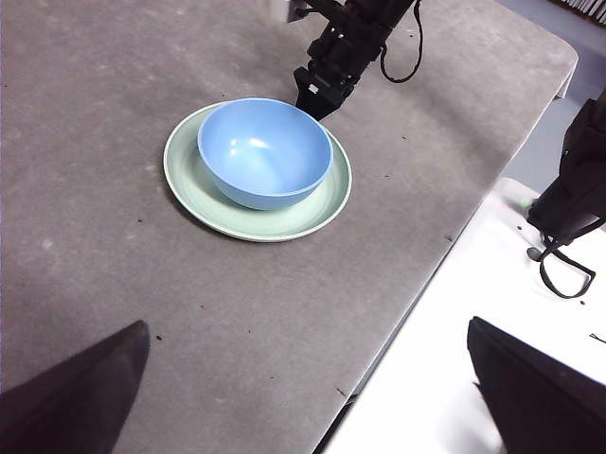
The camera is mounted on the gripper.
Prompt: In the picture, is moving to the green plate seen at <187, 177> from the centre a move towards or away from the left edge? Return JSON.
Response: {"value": "towards"}

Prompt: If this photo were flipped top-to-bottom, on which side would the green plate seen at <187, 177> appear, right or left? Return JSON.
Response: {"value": "left"}

